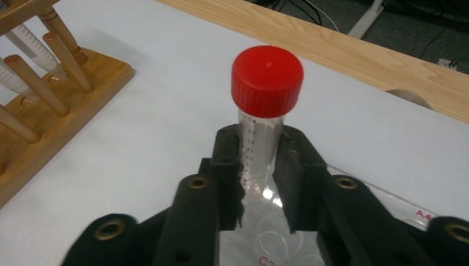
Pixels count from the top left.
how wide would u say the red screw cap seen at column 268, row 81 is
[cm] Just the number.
1.7
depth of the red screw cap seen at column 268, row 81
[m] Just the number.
0.057
